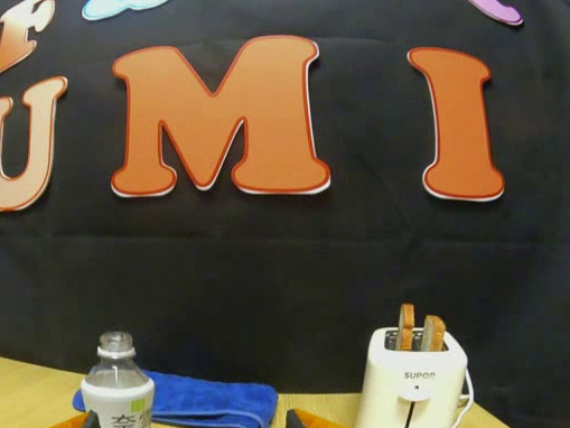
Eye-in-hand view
1. Does the spot at 143,422 or the spot at 83,233 sit farther from the camera?
My answer is the spot at 83,233.
2. Range to the spot at 143,30? Give it in centimetres.
The depth is 59.4 centimeters.
3. Is the spot at 35,122 more distant from the camera than 30 centimeters?
yep
4. Estimate depth: the spot at 401,183. Give it in centimetres.
Maybe 53.7 centimeters.
5. How far is the spot at 143,30 from the spot at 83,233? Give it in centimetres.
It comes to 47.3 centimeters.
6. Distance of the spot at 112,85 relative to the spot at 372,31? Give it in centimetres.
Around 49.0 centimeters, point to point.
7. What is the distance between the camera and the spot at 112,85? Give it in centimetres.
The spot at 112,85 sits about 57.6 centimeters away.
8. Give me the range from the camera to the spot at 372,31. Give it in centimetres.
The spot at 372,31 sits about 56.9 centimeters away.
